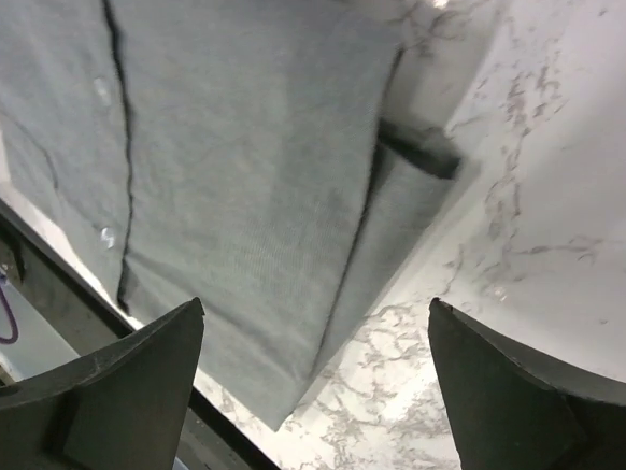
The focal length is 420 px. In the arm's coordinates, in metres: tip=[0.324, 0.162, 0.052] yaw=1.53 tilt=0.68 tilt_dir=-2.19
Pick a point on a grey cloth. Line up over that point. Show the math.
Grey cloth: pixel (190, 131)
Going straight down, the gripper lands at: (355, 275)
Offset right in the image: about -0.070 m
Offset up in the image: about 0.051 m
Image right, in the arm's axes = (cos(yaw), sin(yaw)) = (cos(1.53), sin(1.53)) = (0.041, 0.999)
Image up, in the arm's axes = (-sin(yaw), cos(yaw)) = (-0.999, 0.041)
Move = offset right * image right + offset up * image up = -0.070 * (0.041, 0.999) + 0.051 * (-0.999, 0.041) = (-0.054, -0.068) m
Goal = tip + move = (0.324, 0.162) + (-0.054, -0.068) = (0.270, 0.094) m
Distance to move = sqrt((-0.054)^2 + (-0.068)^2) = 0.087 m
Already lined up (within 0.02 m)? 0.087 >= 0.02, so no
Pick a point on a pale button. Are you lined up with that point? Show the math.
Pale button: pixel (108, 236)
Going straight down, the gripper lands at: (355, 275)
Offset right in the image: about -0.148 m
Offset up in the image: about -0.016 m (measured in the arm's xy plane; from this camera angle, the point appears above the landing spot)
Image right, in the arm's axes = (cos(yaw), sin(yaw)) = (cos(1.53), sin(1.53)) = (0.041, 0.999)
Image up, in the arm's axes = (-sin(yaw), cos(yaw)) = (-0.999, 0.041)
Move = offset right * image right + offset up * image up = -0.148 * (0.041, 0.999) + (-0.016) * (-0.999, 0.041) = (0.010, -0.149) m
Goal = tip + move = (0.324, 0.162) + (0.010, -0.149) = (0.334, 0.013) m
Distance to move = sqrt(0.010^2 + (-0.149)^2) = 0.149 m
Lined up (within 0.02 m)? 0.149 >= 0.02, so no
